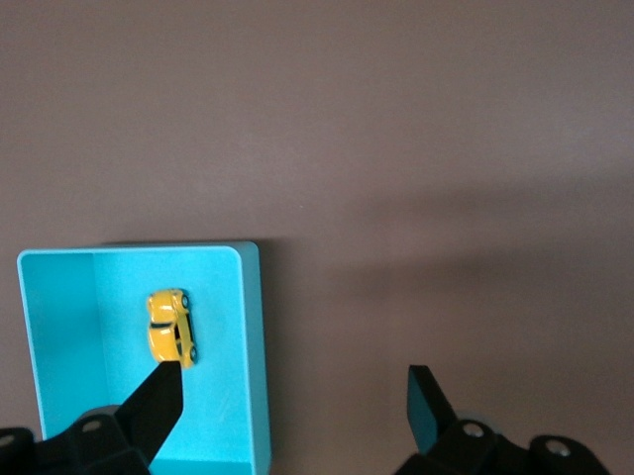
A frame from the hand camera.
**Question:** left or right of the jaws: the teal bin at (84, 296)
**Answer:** Left.

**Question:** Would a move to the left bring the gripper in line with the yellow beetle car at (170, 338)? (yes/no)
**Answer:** Yes.

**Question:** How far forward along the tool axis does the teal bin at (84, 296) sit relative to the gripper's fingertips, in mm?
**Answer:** 315 mm.

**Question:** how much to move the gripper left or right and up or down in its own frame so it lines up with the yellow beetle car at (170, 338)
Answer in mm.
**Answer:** 171 mm left, 82 mm down.

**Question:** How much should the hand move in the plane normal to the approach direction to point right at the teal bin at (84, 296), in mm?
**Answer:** 288 mm left, 35 mm down.

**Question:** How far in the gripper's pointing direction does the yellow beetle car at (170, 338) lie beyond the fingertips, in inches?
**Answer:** 11.5 in.

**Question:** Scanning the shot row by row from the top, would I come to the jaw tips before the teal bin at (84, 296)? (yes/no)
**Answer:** No.

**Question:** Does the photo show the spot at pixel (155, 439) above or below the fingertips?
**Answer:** Below.

